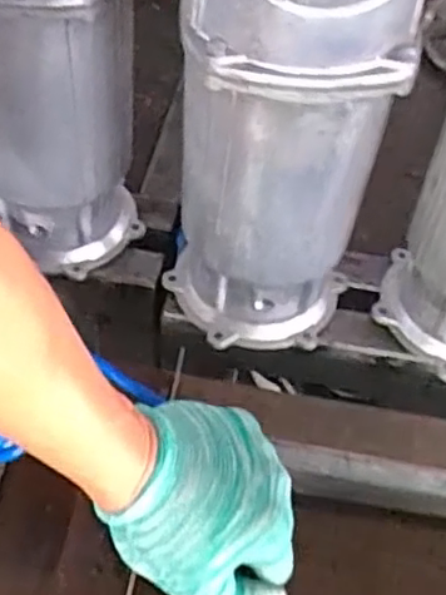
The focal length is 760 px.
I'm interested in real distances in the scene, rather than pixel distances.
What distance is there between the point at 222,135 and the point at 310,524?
1.097ft

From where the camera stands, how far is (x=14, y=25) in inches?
17.19

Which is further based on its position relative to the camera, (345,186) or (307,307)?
(307,307)

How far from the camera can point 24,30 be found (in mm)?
439

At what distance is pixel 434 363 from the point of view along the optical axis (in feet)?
1.884

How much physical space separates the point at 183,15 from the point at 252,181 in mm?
101

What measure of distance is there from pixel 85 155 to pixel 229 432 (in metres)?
0.214

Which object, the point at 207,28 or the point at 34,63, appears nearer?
the point at 207,28

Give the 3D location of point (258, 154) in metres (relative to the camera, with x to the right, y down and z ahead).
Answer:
(0.020, -0.082, 0.439)

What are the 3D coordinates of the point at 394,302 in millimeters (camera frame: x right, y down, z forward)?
(133, 4, 599)

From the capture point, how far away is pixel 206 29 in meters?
0.406

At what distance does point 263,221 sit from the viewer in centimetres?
47.5

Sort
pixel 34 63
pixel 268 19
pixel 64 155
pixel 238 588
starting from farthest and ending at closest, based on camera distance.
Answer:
1. pixel 64 155
2. pixel 34 63
3. pixel 238 588
4. pixel 268 19

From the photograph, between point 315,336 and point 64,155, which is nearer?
point 64,155

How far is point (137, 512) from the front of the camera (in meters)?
0.402

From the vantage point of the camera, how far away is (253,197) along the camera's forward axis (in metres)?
0.463

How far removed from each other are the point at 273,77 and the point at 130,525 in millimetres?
248

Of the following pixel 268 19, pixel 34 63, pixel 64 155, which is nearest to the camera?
pixel 268 19

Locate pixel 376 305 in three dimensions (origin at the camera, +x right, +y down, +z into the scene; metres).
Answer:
(0.119, 0.006, 0.597)

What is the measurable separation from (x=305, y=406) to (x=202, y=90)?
9.50 inches

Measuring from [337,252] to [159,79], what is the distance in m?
0.359

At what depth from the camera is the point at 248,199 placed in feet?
1.524

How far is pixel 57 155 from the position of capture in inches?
20.23
